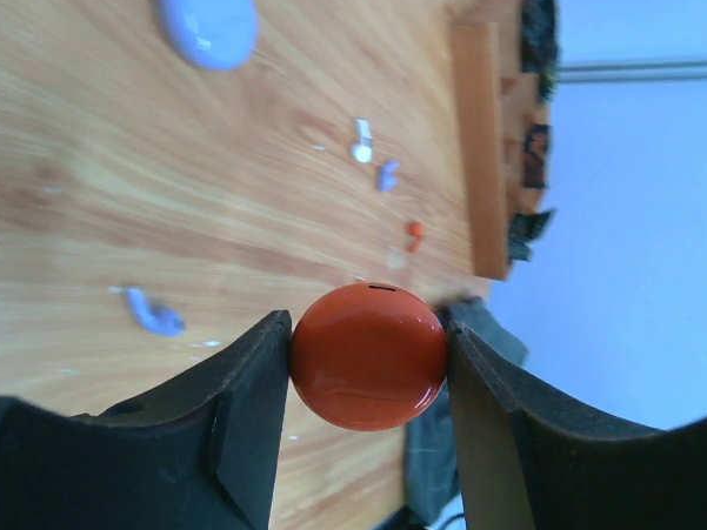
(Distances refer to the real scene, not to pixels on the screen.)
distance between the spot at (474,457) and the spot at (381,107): 338 millimetres
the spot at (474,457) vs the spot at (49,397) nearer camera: the spot at (474,457)
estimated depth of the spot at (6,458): 39 millimetres
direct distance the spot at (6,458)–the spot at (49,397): 191 millimetres
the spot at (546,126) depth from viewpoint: 627 millimetres
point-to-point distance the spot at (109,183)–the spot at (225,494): 167 millimetres
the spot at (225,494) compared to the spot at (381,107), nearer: the spot at (225,494)
